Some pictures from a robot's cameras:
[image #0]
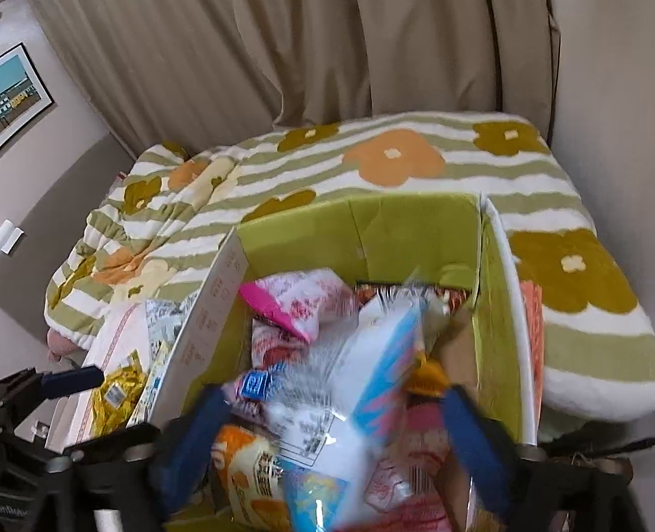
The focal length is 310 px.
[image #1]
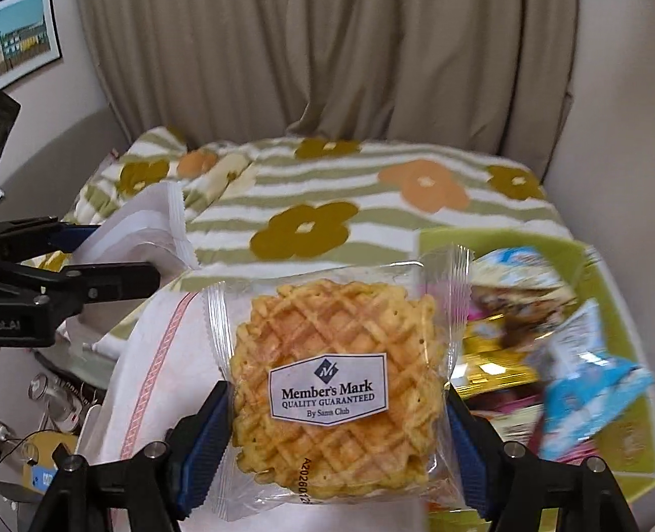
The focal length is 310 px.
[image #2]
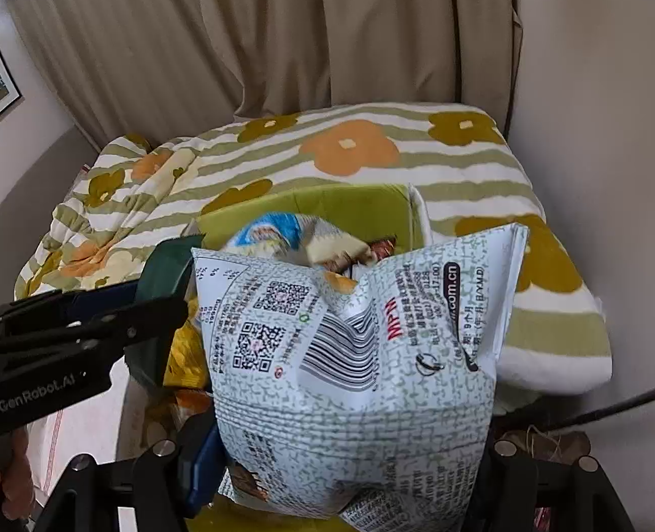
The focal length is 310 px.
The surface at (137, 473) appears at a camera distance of 2.2 inches.
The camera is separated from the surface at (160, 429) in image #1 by 12.1 inches.
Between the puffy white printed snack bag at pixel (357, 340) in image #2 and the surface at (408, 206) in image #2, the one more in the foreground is the puffy white printed snack bag at pixel (357, 340) in image #2.
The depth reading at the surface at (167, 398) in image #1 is 13.3 inches.
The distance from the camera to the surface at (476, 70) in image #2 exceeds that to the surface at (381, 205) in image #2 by 26.8 inches.
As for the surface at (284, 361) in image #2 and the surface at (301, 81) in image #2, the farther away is the surface at (301, 81) in image #2.
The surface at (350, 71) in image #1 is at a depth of 44.0 inches.
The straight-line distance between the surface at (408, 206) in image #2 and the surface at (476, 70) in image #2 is 46.1 inches.
